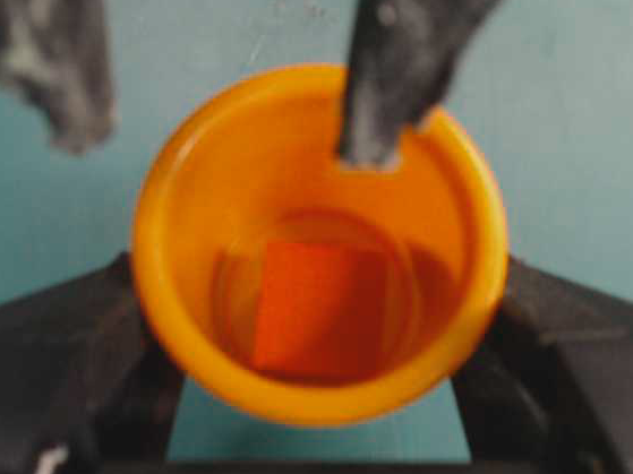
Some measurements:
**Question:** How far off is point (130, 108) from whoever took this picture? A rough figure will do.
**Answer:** That's 23cm.

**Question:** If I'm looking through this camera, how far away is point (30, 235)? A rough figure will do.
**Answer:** About 22cm.

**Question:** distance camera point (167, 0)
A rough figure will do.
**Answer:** Depth: 25cm.

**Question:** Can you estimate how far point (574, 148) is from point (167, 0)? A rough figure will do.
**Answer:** 15cm or so.

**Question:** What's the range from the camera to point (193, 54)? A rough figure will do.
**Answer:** I'd say 24cm.

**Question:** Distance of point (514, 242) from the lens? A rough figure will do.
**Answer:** Roughly 22cm from the viewpoint.

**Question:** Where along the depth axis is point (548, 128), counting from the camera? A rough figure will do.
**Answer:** Roughly 24cm.

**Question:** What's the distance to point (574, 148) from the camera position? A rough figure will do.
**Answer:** About 23cm from the camera.

